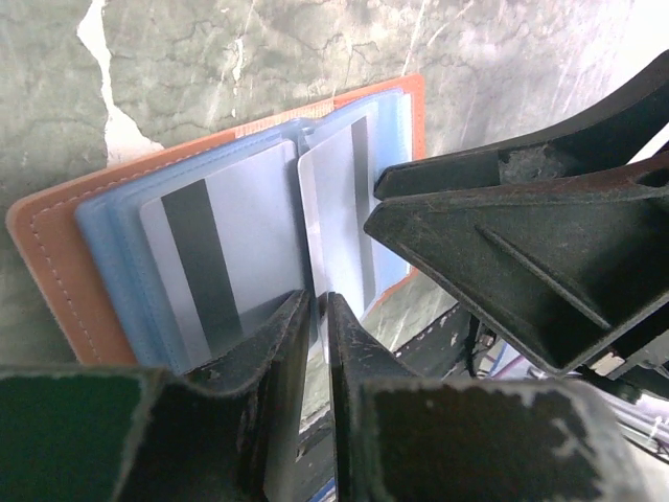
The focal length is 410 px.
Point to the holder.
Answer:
(53, 261)

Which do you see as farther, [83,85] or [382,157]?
[382,157]

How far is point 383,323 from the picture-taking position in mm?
228

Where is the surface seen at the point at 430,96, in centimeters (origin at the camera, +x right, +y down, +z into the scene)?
(4.6, -7.5, 19.4)

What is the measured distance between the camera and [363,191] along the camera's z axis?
0.17m

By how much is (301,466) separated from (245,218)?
0.483 feet

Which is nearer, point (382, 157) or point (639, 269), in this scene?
point (639, 269)

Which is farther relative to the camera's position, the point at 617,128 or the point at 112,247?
the point at 617,128

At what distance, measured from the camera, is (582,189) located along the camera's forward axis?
4.37 inches

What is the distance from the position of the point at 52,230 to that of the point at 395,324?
0.619 ft

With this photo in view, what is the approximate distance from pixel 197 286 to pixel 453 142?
0.17 m

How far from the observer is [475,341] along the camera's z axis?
0.35 m

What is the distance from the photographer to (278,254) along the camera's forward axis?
137mm

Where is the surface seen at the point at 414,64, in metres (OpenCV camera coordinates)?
(0.035, -0.082, 0.176)

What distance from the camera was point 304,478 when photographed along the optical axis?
0.702ft

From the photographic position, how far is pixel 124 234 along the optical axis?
0.316 ft

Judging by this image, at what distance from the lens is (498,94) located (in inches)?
9.95
